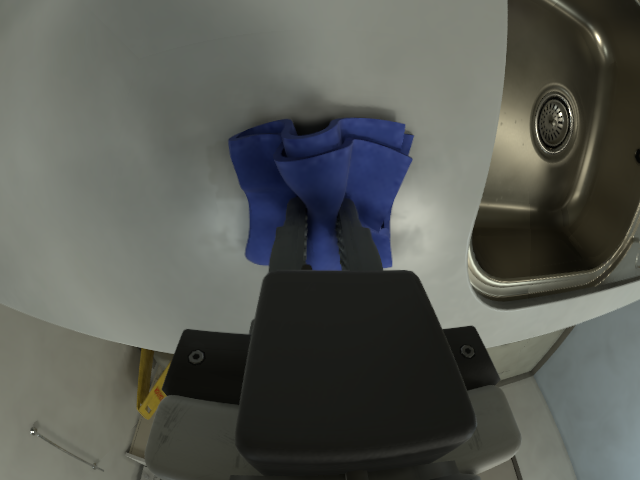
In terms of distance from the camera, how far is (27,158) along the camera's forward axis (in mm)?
136

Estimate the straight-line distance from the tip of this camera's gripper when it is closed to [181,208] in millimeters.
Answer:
101

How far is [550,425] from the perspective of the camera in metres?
1.66

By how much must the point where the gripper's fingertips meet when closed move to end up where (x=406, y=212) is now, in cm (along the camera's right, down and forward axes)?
(6.0, 0.0, 1.4)

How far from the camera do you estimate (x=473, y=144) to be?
0.505ft

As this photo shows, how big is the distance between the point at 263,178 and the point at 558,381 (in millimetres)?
3568

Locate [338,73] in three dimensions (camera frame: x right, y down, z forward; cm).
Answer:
(1.1, -9.5, 13.3)

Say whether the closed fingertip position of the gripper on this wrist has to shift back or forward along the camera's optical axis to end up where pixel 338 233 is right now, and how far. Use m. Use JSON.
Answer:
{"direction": "back", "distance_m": 0.021}

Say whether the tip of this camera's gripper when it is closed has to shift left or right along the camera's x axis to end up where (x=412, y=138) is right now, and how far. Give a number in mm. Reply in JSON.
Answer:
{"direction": "right", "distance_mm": 56}

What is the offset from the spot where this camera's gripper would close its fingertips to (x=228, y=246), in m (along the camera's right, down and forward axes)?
(-0.069, 0.024, 0.025)

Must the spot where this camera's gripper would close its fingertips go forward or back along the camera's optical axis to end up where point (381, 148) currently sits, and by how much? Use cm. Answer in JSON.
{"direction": "back", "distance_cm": 2.5}

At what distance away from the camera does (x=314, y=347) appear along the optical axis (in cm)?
3.6

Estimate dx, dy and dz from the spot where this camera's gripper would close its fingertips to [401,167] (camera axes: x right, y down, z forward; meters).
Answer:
(0.047, -0.023, -0.020)

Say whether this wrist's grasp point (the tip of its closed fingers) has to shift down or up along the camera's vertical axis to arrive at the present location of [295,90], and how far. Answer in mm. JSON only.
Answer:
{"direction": "up", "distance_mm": 67}

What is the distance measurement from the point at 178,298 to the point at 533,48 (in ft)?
1.75

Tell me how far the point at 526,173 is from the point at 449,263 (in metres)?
0.27

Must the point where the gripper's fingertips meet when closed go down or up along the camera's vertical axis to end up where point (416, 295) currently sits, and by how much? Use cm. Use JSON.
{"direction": "down", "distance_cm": 2.9}

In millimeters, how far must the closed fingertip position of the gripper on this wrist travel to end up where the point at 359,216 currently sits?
25

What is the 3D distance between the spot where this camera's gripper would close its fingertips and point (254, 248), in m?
0.05

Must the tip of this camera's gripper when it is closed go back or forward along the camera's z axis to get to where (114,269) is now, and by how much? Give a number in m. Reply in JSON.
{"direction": "forward", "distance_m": 0.037}
